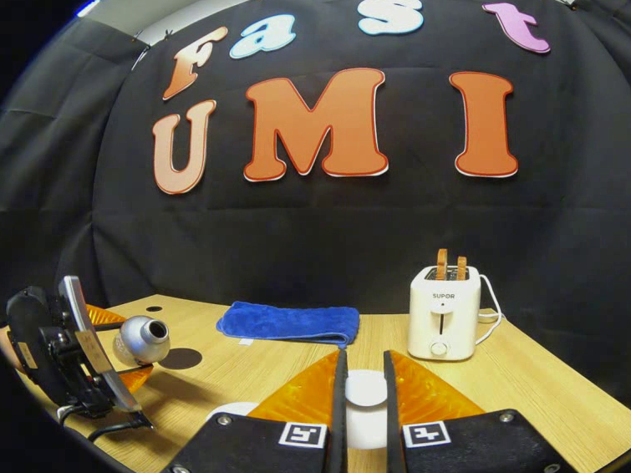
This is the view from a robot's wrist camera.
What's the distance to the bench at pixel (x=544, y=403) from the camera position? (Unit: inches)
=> 7
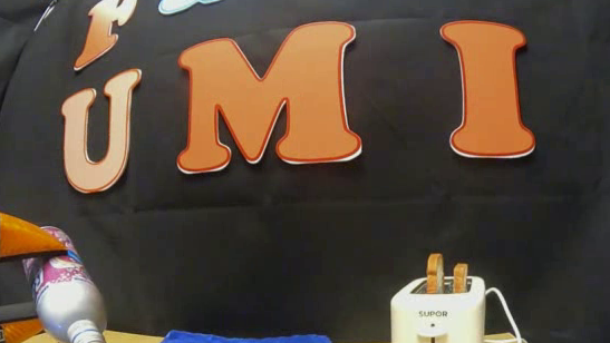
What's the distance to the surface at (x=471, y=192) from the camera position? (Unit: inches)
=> 22
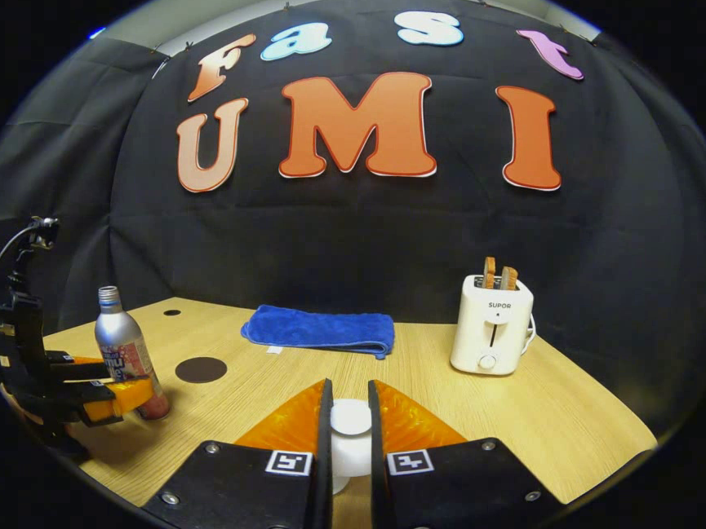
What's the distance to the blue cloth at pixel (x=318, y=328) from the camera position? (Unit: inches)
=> 22
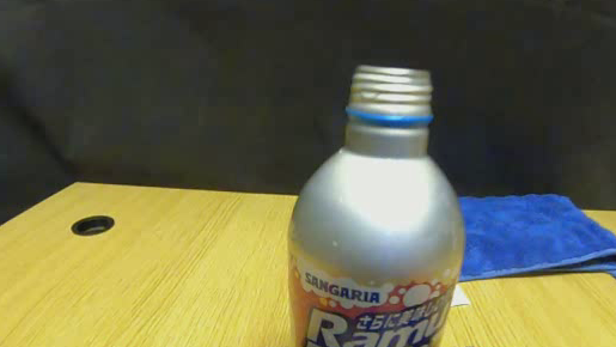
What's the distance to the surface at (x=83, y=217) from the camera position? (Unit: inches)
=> 18
